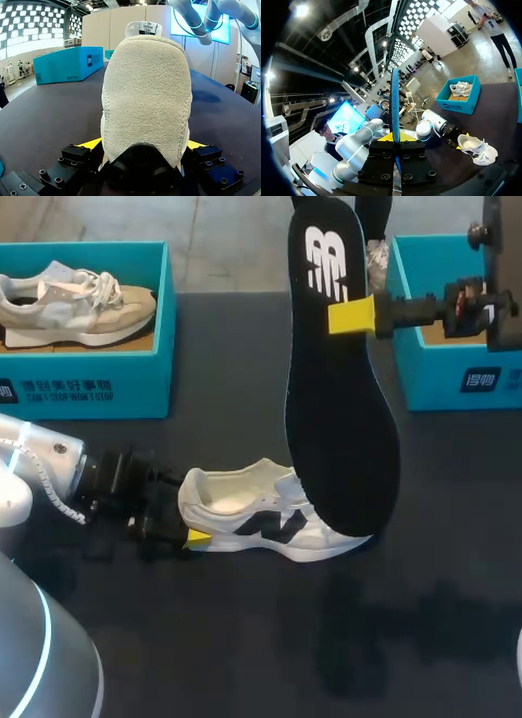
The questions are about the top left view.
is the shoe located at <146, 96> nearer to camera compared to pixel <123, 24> yes
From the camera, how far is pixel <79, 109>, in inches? The camera is 8.9 in from pixel <79, 109>.
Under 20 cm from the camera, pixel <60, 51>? no
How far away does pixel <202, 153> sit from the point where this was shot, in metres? Around 0.061 m.
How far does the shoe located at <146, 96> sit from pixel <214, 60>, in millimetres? The distance is about 2696 mm.
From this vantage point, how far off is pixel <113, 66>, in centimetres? Looks like 6.4 cm.
